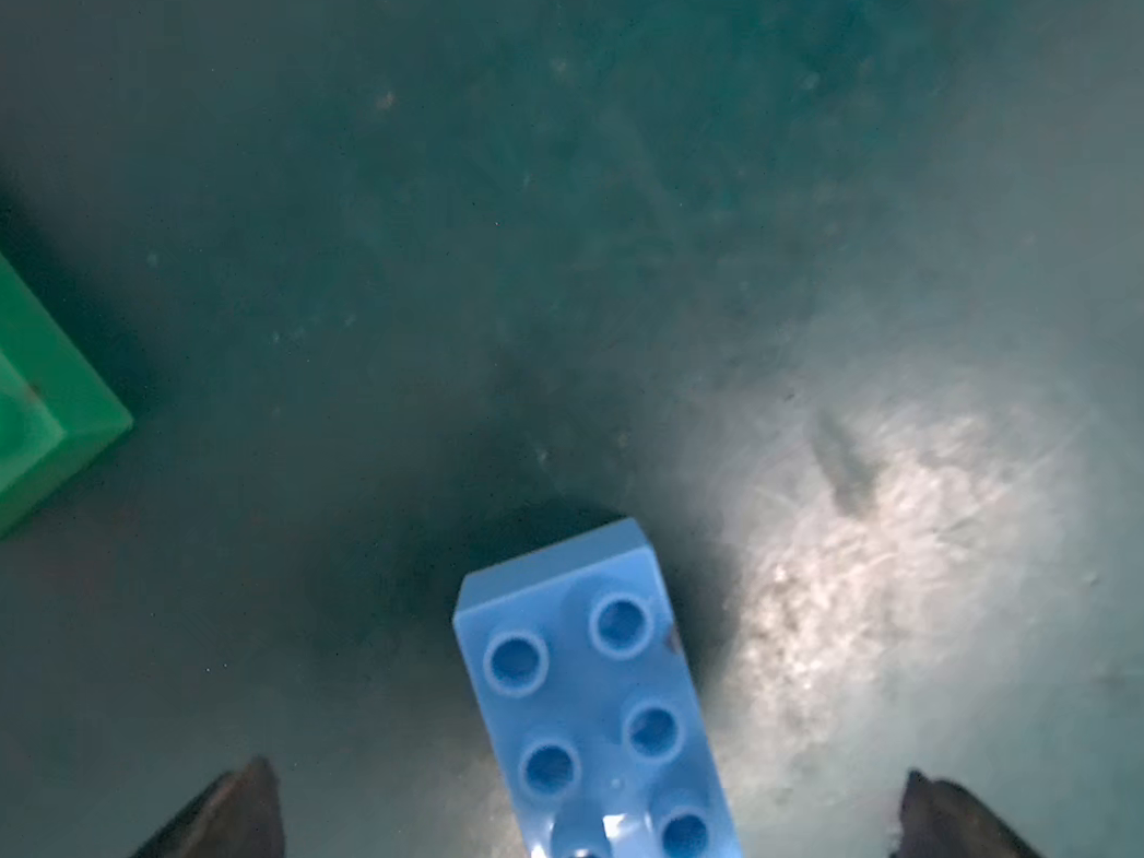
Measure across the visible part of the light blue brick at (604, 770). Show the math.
Physical span ≈ 3.0 cm
Edge pixels: (512, 800), (706, 737)
Span in the image = √((706 − 512)² + (800 − 737)²) = 204 px
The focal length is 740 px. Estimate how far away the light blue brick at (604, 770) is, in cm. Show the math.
Depth = focal length × physical span ÷ span in the image = 740 × 3.0 ÷ 204 = 10.9 cm
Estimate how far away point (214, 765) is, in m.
0.12
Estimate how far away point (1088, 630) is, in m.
0.13
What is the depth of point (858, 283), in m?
0.12
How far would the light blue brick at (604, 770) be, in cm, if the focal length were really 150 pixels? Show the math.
Depth = focal length × physical span ÷ span in the image = 150 × 3.0 ÷ 204 = 2.2 cm
